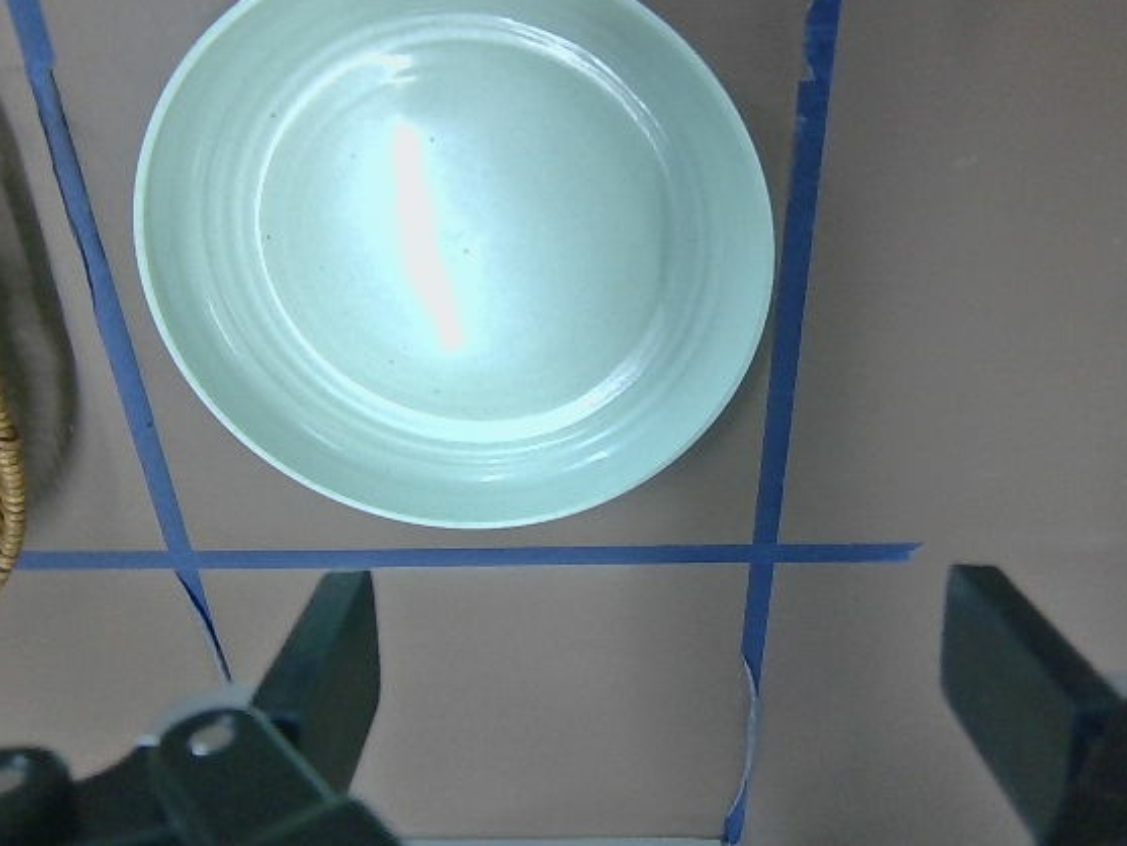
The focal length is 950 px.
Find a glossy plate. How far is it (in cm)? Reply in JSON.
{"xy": [456, 223], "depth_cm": 30.5}
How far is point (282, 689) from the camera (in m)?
0.110
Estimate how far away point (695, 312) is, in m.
0.314
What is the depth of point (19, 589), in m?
0.392
